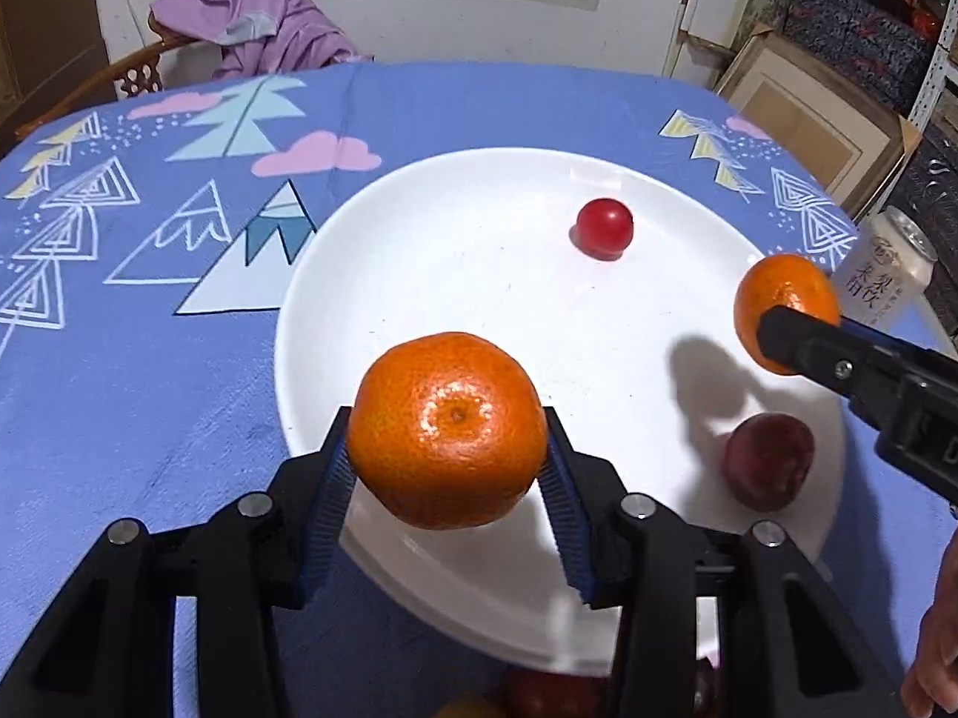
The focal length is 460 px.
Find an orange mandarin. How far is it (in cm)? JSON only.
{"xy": [449, 430], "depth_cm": 9.1}
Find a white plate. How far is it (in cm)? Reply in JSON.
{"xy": [453, 190], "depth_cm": 23.5}
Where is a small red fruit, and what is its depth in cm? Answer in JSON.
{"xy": [604, 228], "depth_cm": 22.5}
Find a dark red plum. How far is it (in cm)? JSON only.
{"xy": [767, 460], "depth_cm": 13.0}
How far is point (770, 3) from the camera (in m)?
0.939
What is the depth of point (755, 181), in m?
0.341
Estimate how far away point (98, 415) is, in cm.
15.8
